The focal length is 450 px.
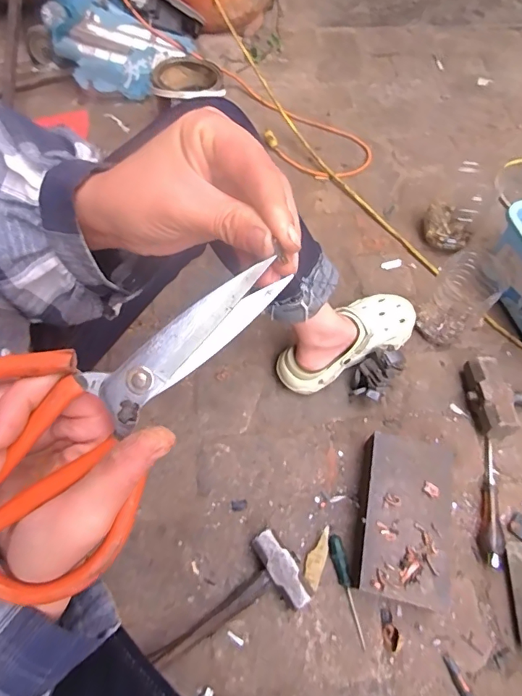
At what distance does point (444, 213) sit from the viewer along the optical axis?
3.087 ft

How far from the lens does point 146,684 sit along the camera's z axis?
0.30 metres

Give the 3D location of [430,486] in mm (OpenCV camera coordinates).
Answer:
(245, 201, 687)

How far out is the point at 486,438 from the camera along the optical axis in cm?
78.1

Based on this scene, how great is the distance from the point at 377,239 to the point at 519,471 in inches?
19.85

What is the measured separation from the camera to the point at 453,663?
25.17 inches

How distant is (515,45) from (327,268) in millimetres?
1180

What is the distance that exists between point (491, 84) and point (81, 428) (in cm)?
143.9

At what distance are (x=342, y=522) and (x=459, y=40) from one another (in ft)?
4.56

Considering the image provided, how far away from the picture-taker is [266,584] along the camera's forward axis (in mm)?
650

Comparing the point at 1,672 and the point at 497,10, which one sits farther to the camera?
the point at 497,10

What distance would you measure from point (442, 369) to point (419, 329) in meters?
0.08

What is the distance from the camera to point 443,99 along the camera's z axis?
3.948ft

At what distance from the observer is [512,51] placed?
4.224 feet

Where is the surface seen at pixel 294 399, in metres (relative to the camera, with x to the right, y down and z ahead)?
(0.057, 0.089, 0.813)

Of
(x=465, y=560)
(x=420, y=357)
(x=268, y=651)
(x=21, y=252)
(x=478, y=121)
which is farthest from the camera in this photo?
(x=478, y=121)

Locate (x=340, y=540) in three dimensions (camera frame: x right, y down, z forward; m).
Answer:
(0.116, 0.283, 0.693)

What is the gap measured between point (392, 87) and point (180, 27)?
1.925 feet

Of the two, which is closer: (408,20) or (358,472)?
(358,472)

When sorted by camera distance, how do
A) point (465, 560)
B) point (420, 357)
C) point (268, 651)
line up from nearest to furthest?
point (268, 651), point (465, 560), point (420, 357)

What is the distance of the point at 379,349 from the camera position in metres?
0.80

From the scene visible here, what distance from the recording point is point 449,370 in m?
0.85

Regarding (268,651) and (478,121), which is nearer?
(268,651)
